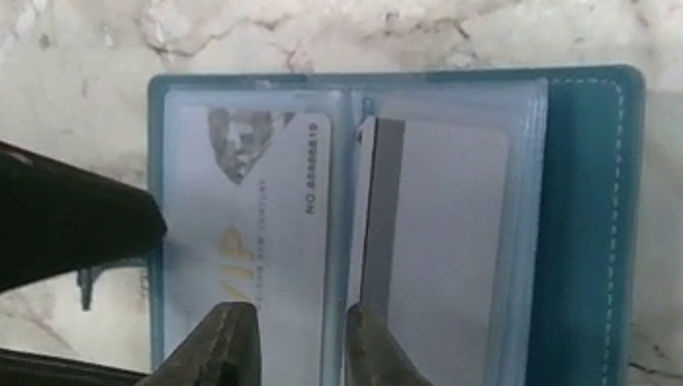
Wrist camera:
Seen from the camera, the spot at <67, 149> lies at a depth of 29.6 cm.
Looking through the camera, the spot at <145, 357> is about 28.4 cm away.
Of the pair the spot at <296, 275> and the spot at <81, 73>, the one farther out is the spot at <81, 73>.
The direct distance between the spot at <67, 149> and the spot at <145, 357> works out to 7.8 cm.
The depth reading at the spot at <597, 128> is 19.2 cm.
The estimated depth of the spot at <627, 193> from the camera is 18.7 cm.
